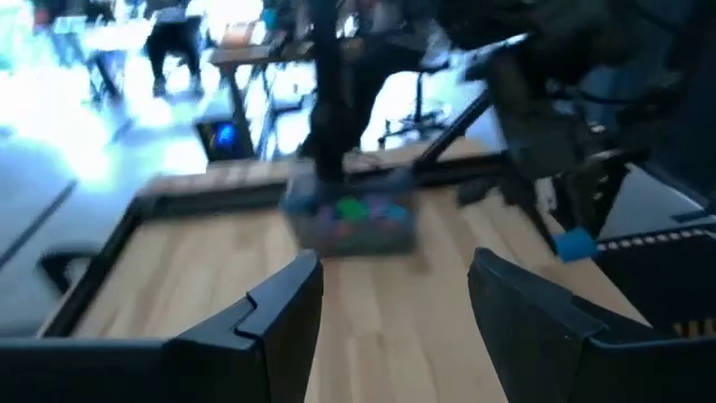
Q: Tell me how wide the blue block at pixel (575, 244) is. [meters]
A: ~0.034 meters
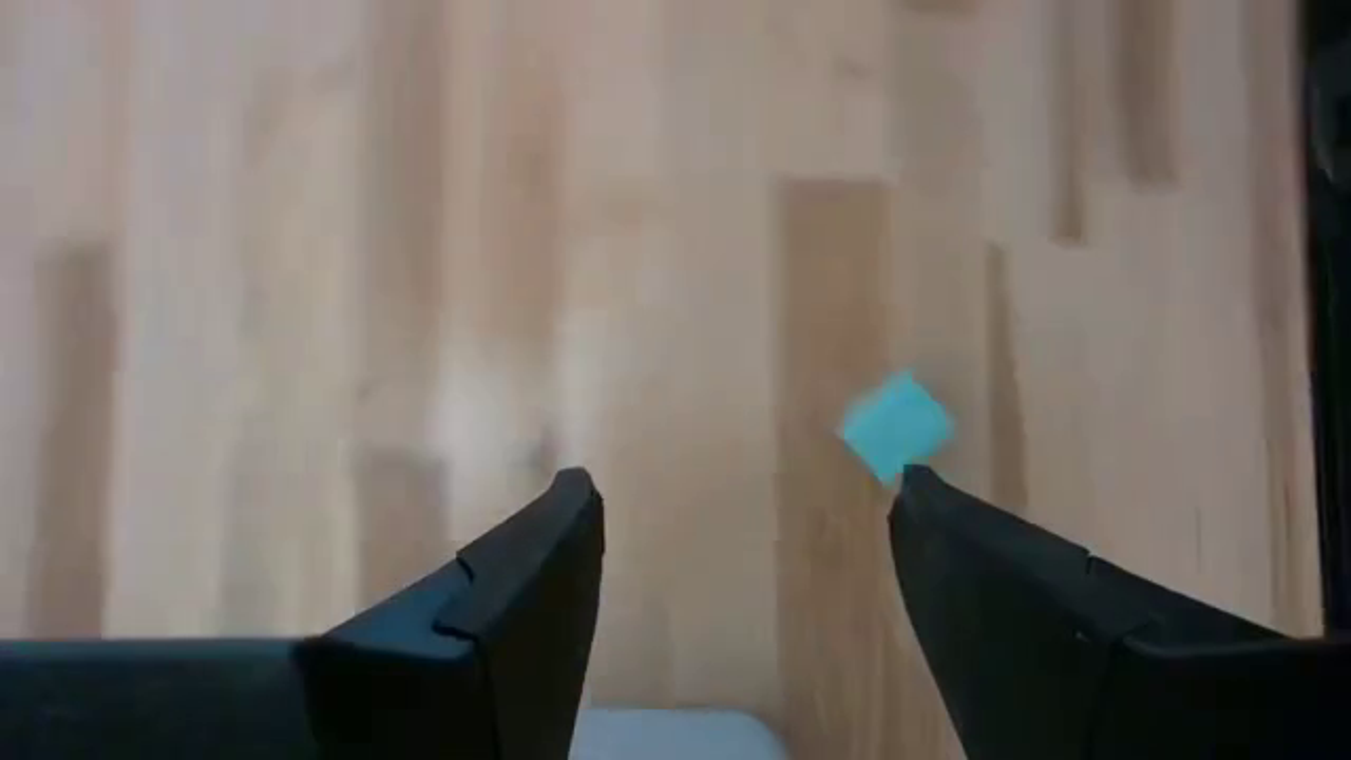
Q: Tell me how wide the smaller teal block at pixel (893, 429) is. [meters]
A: ~0.038 meters
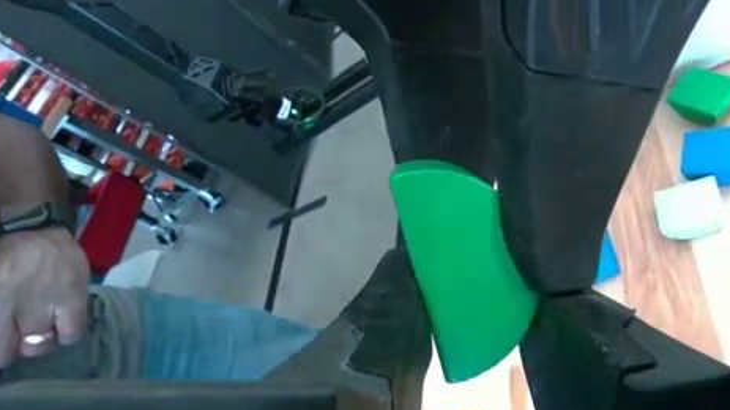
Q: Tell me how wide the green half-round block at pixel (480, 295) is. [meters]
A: ~0.016 meters
